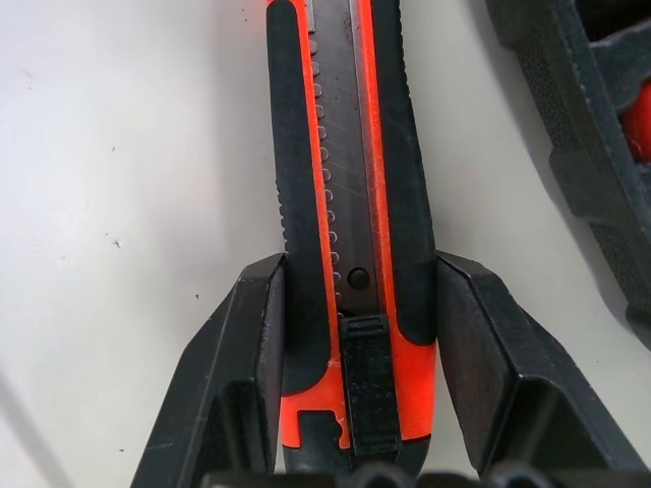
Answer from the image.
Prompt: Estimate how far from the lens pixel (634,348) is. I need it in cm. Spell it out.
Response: Eleven centimetres.

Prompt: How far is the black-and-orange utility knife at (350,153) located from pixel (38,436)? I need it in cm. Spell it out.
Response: Eleven centimetres.

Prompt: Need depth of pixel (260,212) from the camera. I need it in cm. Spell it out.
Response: Nine centimetres.

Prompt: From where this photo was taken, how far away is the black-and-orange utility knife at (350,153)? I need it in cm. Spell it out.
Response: Nine centimetres.

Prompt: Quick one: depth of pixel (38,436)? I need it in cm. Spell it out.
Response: Ten centimetres.

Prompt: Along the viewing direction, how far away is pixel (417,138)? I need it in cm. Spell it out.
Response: Nine centimetres.

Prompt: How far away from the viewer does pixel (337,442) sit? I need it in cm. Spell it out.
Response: Nine centimetres.

